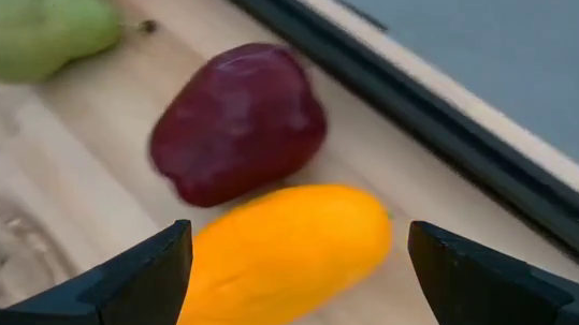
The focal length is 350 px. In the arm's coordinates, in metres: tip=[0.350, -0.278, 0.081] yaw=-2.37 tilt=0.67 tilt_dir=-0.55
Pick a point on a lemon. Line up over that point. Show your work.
Lemon: pixel (281, 259)
Spot straight below the gripper: (315, 240)
Gap right in the image ≈ -0.013 m
Gap up in the image ≈ -0.007 m
Image right, in the arm's axes = (cos(yaw), sin(yaw)) = (cos(-2.37), sin(-2.37)) = (-0.717, -0.697)
Image up, in the arm's axes = (-sin(yaw), cos(yaw)) = (0.697, -0.717)
Move = gap right · image right + gap up · image up = -0.013 · (-0.717, -0.697) + (-0.007) · (0.697, -0.717) = (0.004, 0.014) m
New position = tip + move = (0.350, -0.278) + (0.004, 0.014) = (0.354, -0.264) m
Length of the move = √(0.004² + 0.014²) = 0.015 m
Lined up before the move (within 0.02 m)? 0.015 < 0.02, so yes
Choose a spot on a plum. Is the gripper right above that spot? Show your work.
Plum: pixel (239, 123)
Spot straight below the gripper: (315, 240)
Gap right in the image ≈ -0.029 m
Gap up in the image ≈ 0.046 m
Image right, in the arm's axes = (cos(yaw), sin(yaw)) = (cos(-2.37), sin(-2.37)) = (-0.717, -0.697)
Image up, in the arm's axes = (-sin(yaw), cos(yaw)) = (0.697, -0.717)
Move = gap right · image right + gap up · image up = -0.029 · (-0.717, -0.697) + 0.046 · (0.697, -0.717) = (0.053, -0.013) m
New position = tip + move = (0.350, -0.278) + (0.053, -0.013) = (0.403, -0.291) m
Length of the move = √(0.053² + (-0.013)²) = 0.055 m
Lined up (within 0.02 m)? 0.055 ≥ 0.02, so no
